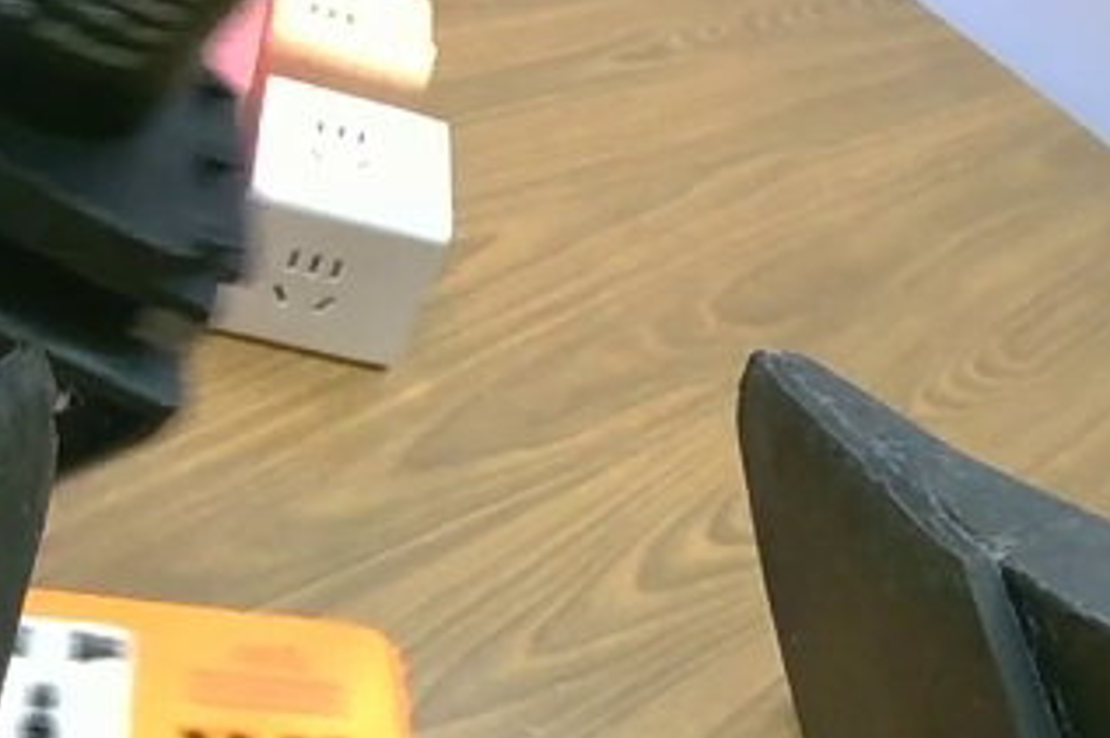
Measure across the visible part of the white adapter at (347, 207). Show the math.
True span ≈ 7.8 cm
Opposite edges: (315, 353), (371, 103)
Apparent span = √((371 - 315)² + (353 - 103)²) = 256 px
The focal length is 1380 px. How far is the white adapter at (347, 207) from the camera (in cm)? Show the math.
Distance = focal length × true span / apparent span = 1380 × 7.8 / 256 = 42.0 cm
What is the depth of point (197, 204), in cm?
19.6
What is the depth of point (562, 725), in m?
0.351
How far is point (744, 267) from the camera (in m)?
0.536
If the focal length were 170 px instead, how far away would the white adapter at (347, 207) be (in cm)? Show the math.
Distance = focal length × true span / apparent span = 170 × 7.8 / 256 = 5.2 cm
